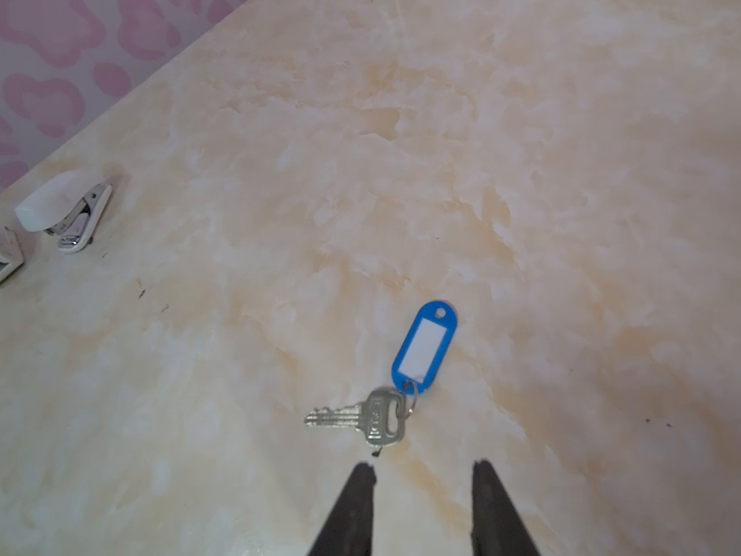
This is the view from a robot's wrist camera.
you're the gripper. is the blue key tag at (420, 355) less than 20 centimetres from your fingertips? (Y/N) Y.
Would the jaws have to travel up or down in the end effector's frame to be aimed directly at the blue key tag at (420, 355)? Down.
